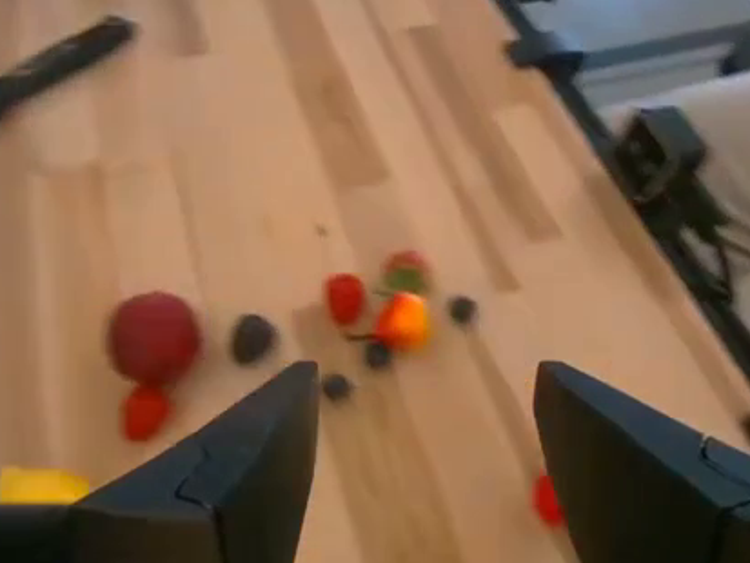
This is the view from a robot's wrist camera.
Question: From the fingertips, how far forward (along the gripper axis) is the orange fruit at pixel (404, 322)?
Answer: Approx. 18.5 centimetres.

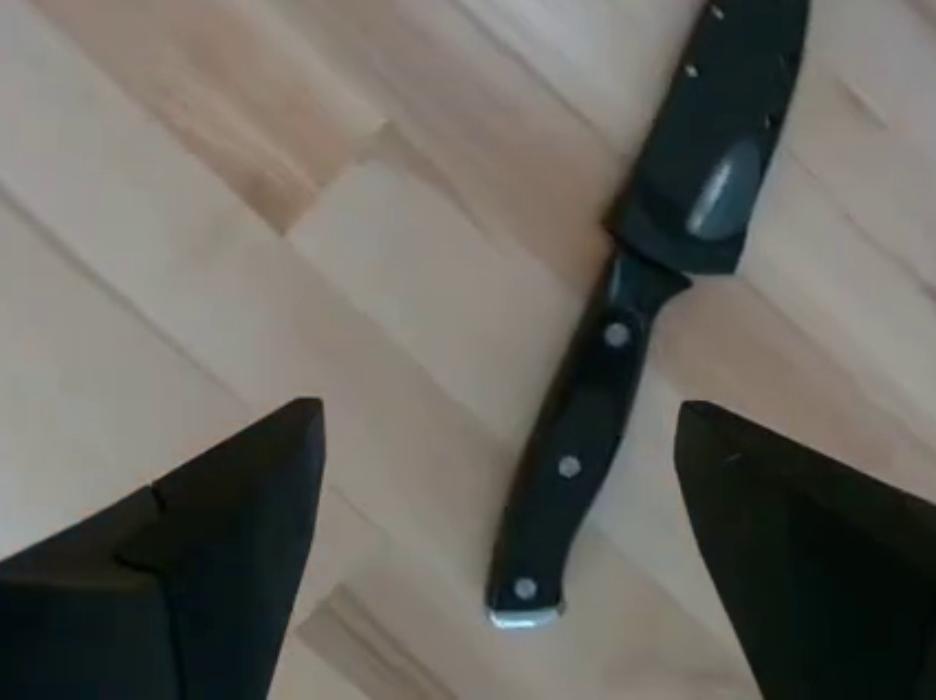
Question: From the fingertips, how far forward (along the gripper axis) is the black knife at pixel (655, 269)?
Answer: Approx. 8.6 centimetres.

